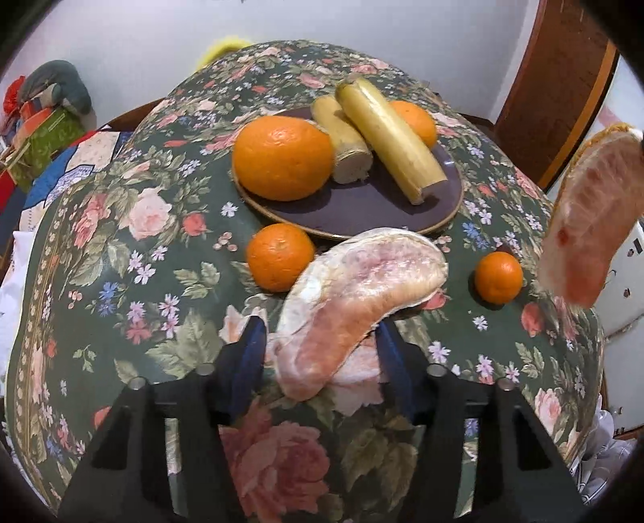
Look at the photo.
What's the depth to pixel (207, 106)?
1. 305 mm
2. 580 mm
1

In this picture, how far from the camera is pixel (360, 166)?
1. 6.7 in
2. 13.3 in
1

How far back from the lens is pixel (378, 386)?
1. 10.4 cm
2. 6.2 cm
1

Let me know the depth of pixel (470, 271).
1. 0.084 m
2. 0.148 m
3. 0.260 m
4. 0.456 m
2

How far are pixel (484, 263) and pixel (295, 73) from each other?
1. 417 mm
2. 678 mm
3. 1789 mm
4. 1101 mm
1

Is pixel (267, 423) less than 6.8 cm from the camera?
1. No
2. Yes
1

